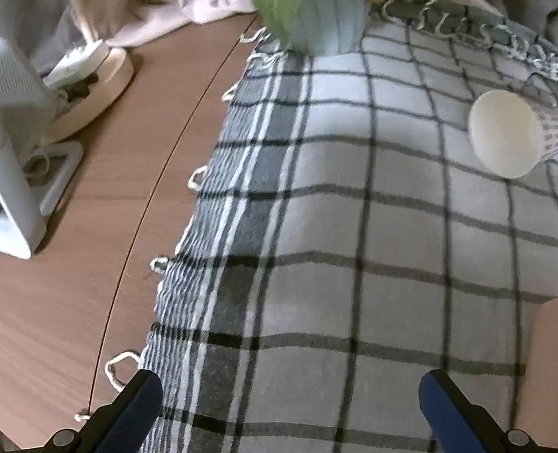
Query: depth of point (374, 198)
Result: Point (374, 198) sits 21.7 cm from the camera.
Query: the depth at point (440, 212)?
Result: Seen from the camera, point (440, 212) lies at a depth of 20.7 cm.
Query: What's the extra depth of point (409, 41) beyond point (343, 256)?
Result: With point (343, 256) set to zero depth, point (409, 41) sits at 13.1 cm.
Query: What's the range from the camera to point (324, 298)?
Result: Point (324, 298) has a depth from the camera of 18.8 cm.
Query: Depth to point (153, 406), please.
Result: The z-distance from the camera to point (153, 406) is 8.7 cm.
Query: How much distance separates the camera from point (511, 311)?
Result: Looking through the camera, point (511, 311) is about 16.6 cm away.
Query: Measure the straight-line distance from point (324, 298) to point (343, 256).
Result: A straight line from point (324, 298) to point (343, 256) would be 3.0 cm long.
